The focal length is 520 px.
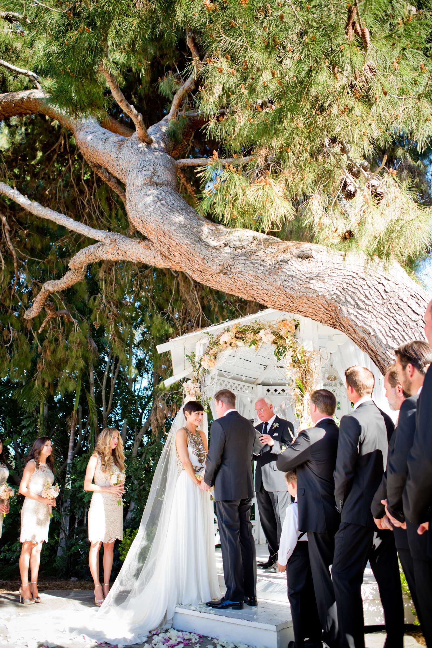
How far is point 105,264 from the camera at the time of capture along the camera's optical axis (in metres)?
7.38

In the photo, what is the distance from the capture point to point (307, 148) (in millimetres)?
3805

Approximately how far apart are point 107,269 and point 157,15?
13.1 feet

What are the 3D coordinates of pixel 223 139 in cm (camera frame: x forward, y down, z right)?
(434, -155, 6)

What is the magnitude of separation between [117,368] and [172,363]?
4321mm

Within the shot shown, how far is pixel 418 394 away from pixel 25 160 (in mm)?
7337

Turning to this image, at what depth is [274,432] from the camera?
618 cm

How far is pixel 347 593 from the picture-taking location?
3033mm

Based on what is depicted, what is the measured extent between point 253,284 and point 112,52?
225 centimetres

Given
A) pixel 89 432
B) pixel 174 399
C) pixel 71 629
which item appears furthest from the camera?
pixel 89 432

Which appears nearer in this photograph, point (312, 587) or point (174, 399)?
point (312, 587)

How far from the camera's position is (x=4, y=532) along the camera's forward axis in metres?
8.85

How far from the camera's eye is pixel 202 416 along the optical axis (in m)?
5.05

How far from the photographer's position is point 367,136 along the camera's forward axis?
3.68 m

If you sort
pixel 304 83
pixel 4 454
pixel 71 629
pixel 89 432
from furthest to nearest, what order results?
1. pixel 89 432
2. pixel 4 454
3. pixel 71 629
4. pixel 304 83

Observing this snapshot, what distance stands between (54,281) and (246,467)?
3110 mm

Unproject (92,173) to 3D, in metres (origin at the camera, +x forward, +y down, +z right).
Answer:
(7.83, -2.28, -1.87)

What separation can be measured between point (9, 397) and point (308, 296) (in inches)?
306

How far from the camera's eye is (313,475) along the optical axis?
3479mm

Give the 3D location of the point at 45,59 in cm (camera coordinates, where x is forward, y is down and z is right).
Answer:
(413, -211, -136)

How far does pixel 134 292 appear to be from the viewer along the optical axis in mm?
7930

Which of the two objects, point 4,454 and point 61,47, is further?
point 4,454

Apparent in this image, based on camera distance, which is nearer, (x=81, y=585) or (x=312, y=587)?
(x=312, y=587)
